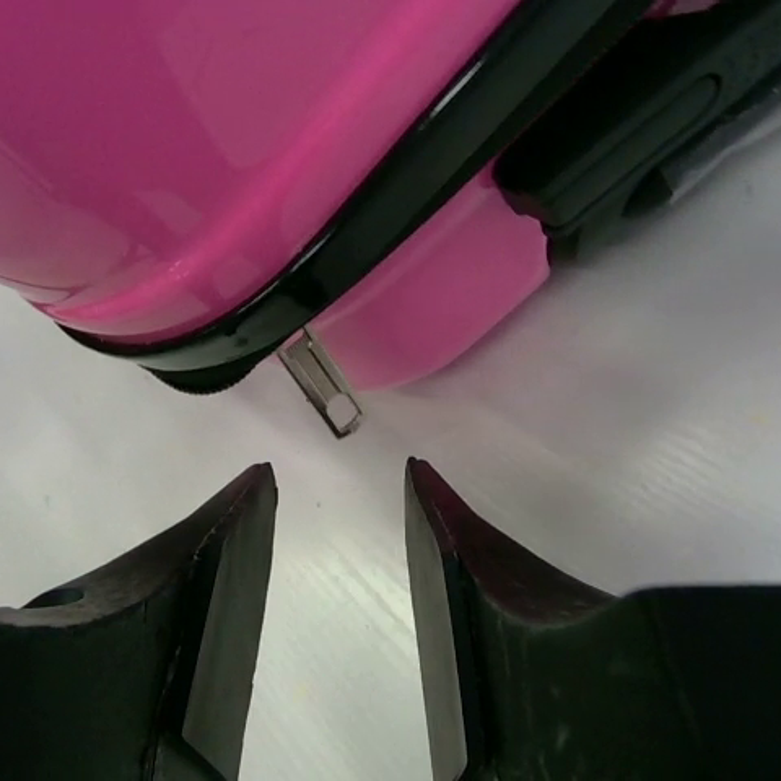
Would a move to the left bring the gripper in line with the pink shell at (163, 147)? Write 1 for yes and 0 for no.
1
